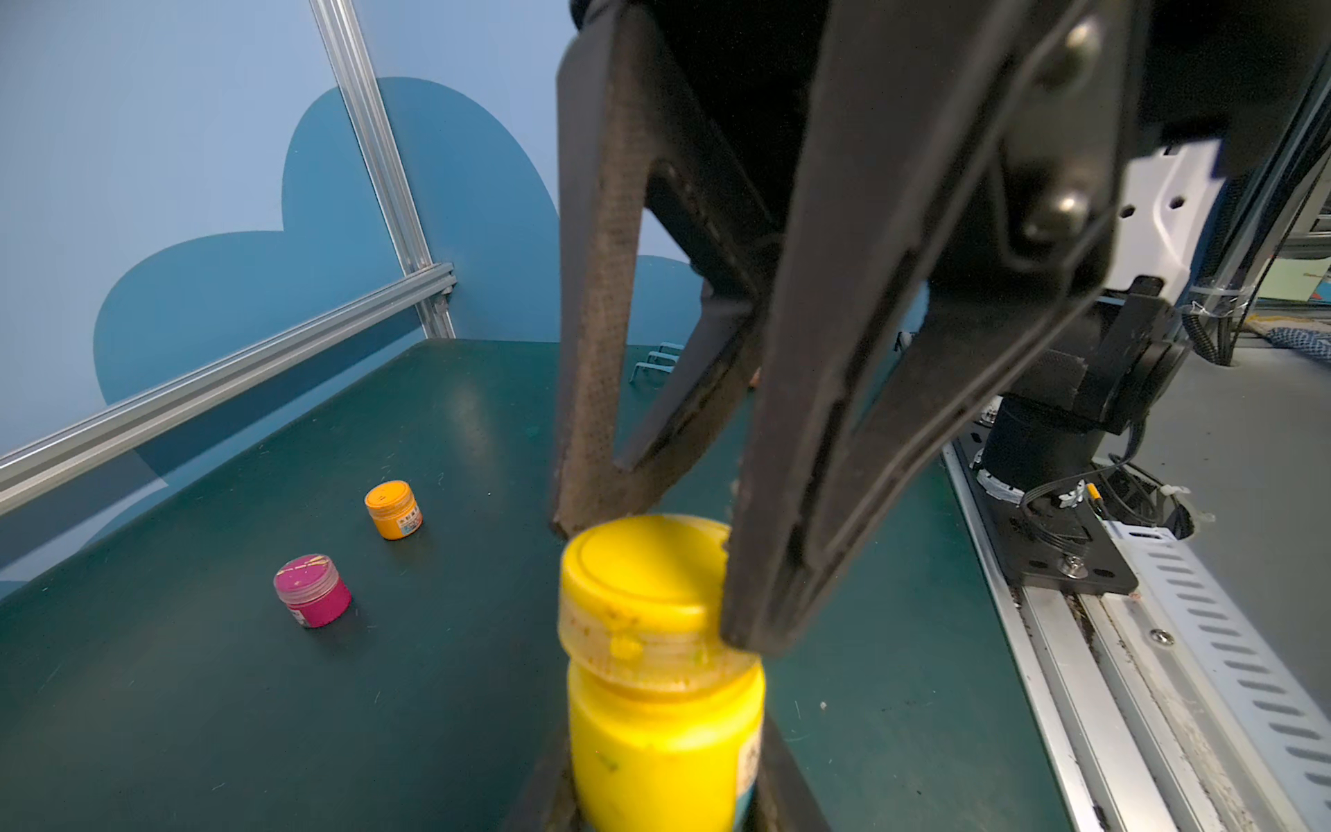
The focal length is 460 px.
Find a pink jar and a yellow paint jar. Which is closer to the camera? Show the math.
Pink jar: at (312, 591), depth: about 29.1 cm
Yellow paint jar: at (631, 559), depth: about 7.3 cm
Depths: 7.3 < 29.1
Answer: yellow paint jar
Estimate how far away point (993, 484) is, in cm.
35.1
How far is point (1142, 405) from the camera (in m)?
0.277
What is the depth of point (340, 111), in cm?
57.9
